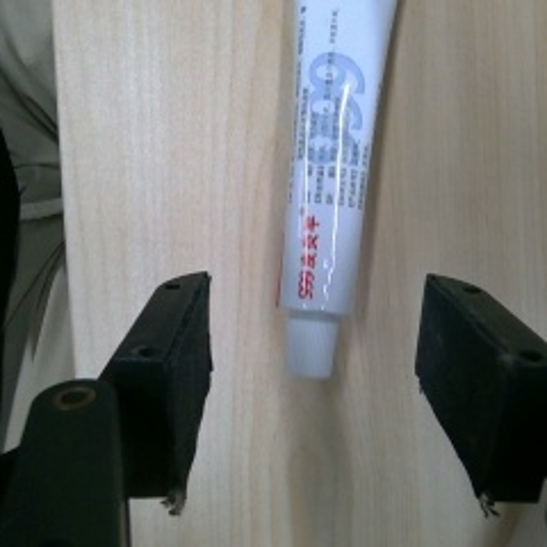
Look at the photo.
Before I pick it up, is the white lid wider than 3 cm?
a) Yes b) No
b
